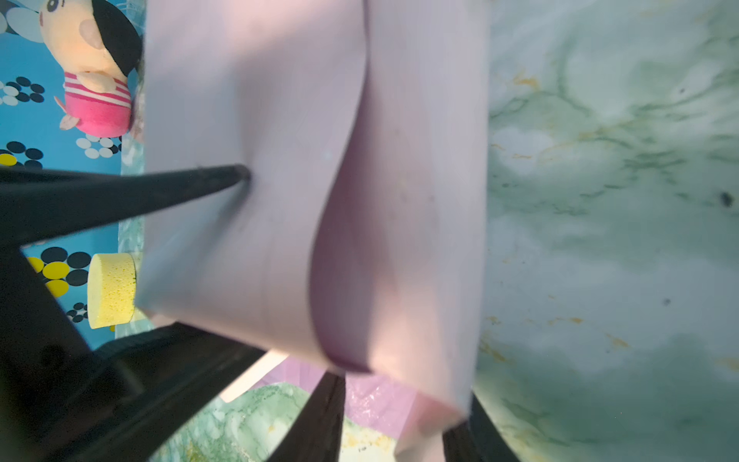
**For this image, determine the depth of the point at column 552, row 442. Give it in cm. Answer in JSON.**
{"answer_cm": 9.3}

**What's the range from the camera to the point at column 532, row 265 (cm)? Answer in JSON.**
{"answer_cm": 9.9}

**Give me the range from the camera to the point at column 504, row 211. Give it in cm. Answer in JSON.**
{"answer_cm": 10.5}

**I'm trying to tell which is farther from the camera, the point at column 395, row 403 or the point at column 569, row 421. Answer in JSON.**
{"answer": "point at column 395, row 403"}

**Estimate the distance from the camera to the point at column 443, row 423. Give it in cm. Answer in JSON.**
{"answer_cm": 8.2}

**Depth of the point at column 576, row 129 from the viewer (cm)? Answer in JSON.**
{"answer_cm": 9.4}

**Measure how far the point at column 569, row 421 and the point at column 552, row 442 are from each other. Give it in cm. Answer in JSON.**
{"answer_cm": 1.0}

